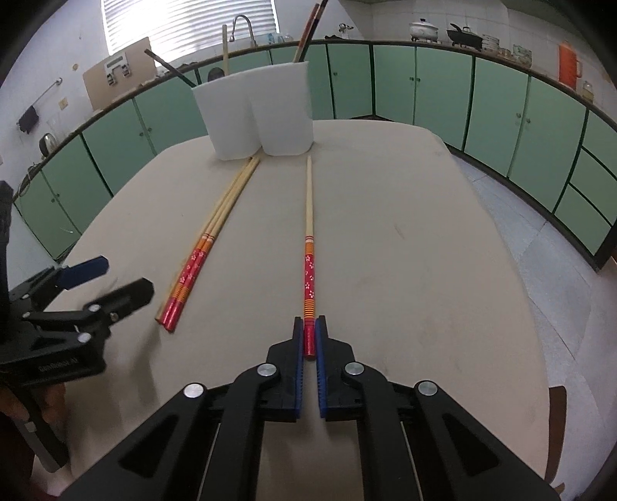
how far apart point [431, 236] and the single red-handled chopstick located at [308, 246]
96 millimeters
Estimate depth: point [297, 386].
75 millimeters
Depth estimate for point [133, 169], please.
1203 millimeters
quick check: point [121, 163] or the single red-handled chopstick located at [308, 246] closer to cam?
the single red-handled chopstick located at [308, 246]
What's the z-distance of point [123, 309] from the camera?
104 millimeters
